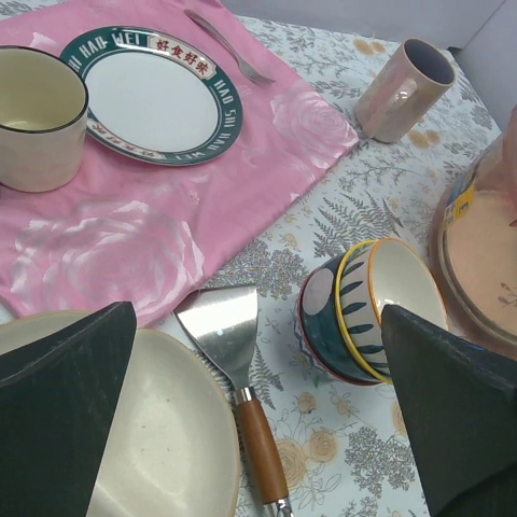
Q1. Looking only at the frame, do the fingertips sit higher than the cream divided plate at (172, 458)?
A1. Yes.

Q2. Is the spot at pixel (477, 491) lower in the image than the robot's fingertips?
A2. Yes.

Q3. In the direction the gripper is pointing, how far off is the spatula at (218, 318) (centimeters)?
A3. Around 12.7 centimeters to go.

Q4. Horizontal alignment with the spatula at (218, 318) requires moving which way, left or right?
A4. left

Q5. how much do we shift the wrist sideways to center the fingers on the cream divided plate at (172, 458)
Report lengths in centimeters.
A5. Around 6.2 centimeters left.

